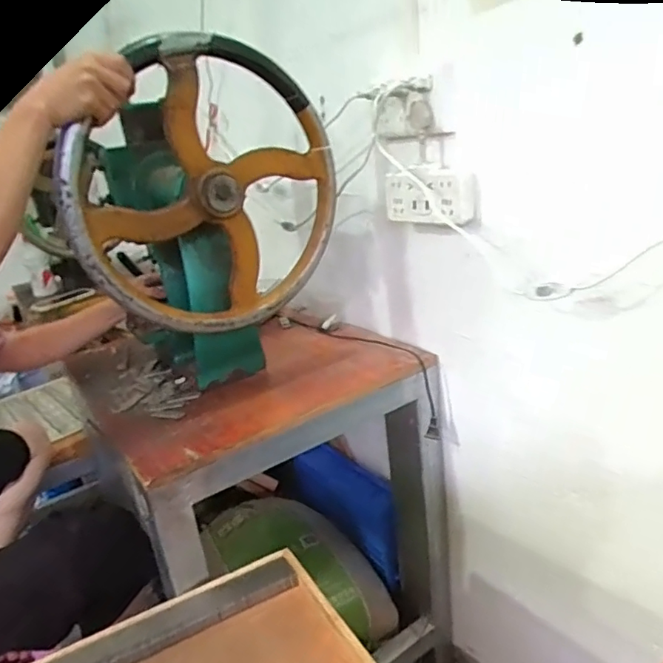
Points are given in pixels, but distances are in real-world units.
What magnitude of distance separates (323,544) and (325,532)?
4.3 cm

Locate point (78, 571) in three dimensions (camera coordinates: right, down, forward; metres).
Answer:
(-0.393, 0.372, 0.842)

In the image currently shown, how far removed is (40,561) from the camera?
80.6 cm

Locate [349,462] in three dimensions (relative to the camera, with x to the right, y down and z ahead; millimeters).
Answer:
(41, 297, 1227)

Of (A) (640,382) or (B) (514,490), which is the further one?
(B) (514,490)

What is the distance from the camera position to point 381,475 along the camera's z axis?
1.181m

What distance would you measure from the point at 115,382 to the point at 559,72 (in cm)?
83.4

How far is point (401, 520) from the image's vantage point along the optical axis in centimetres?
110.1

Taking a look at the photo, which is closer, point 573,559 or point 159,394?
point 573,559

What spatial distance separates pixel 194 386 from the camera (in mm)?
909

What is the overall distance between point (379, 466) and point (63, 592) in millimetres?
629

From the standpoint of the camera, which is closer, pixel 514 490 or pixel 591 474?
pixel 591 474

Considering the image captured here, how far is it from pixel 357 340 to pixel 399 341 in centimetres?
8.4

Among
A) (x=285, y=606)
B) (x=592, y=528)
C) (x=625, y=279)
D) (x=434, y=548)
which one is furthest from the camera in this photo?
(x=434, y=548)

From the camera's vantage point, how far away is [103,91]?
0.636 meters

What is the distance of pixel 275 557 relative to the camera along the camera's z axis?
779mm

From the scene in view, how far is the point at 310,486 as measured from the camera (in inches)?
52.51

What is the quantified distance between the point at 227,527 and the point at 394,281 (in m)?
0.672

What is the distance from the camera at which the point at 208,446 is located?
2.486 feet

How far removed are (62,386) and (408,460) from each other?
0.967 meters

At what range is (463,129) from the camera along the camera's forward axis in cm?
76.1

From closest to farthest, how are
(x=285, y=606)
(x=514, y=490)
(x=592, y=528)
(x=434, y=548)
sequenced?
(x=285, y=606)
(x=592, y=528)
(x=514, y=490)
(x=434, y=548)

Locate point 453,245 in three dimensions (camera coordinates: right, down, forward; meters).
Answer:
(0.185, -0.131, 0.825)
